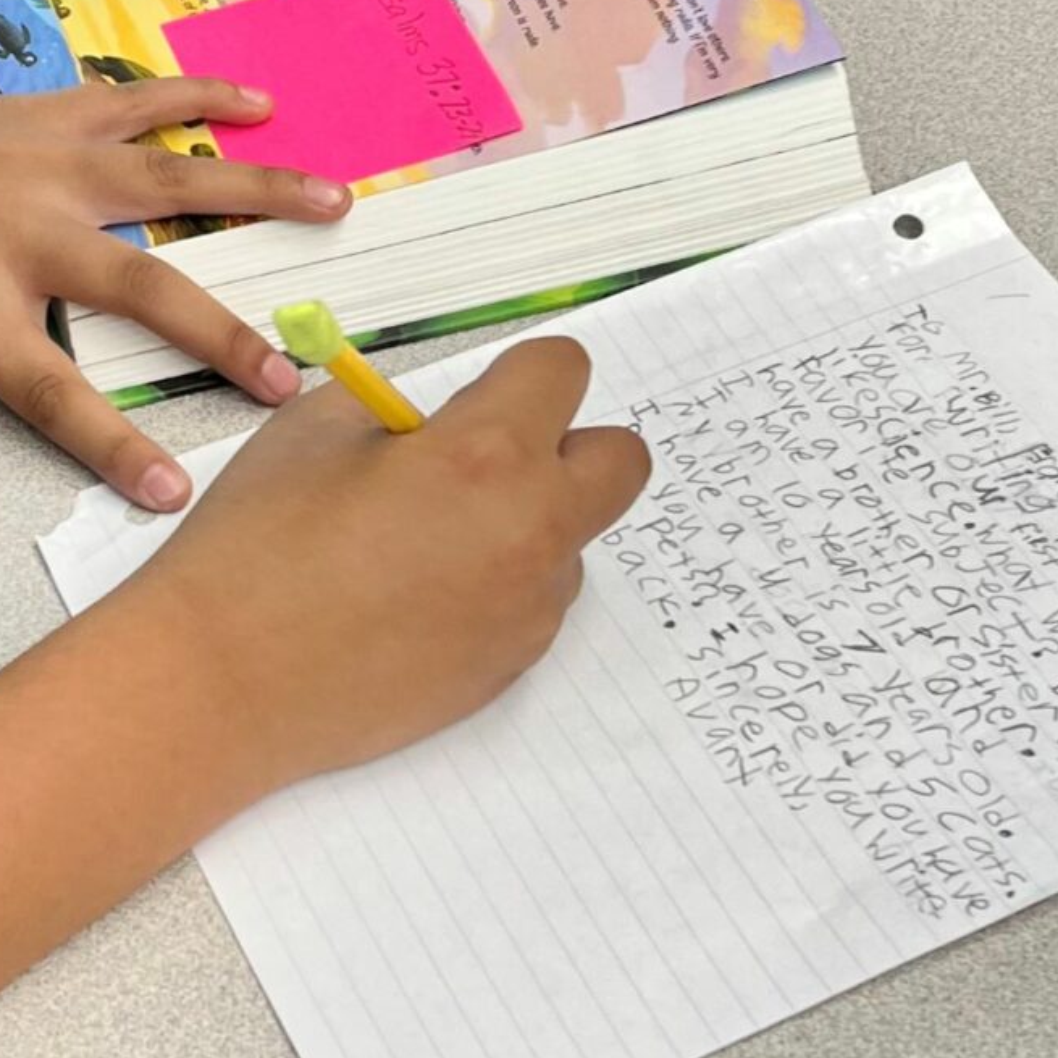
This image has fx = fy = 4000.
I need to know: is the point at (608, 897) nearer the camera than the pink sticky note seen at (351, 73) is?
Yes
Camera distance of the point at (212, 1031), in cm?
85.9 cm
Depth comparison between the point at (508, 716) and the point at (181, 8): which is farther?
The point at (181, 8)
Could you tell me how far apart the point at (508, 716) and the pink sticky note seen at (351, 73) really are, in cm?
20.8 cm
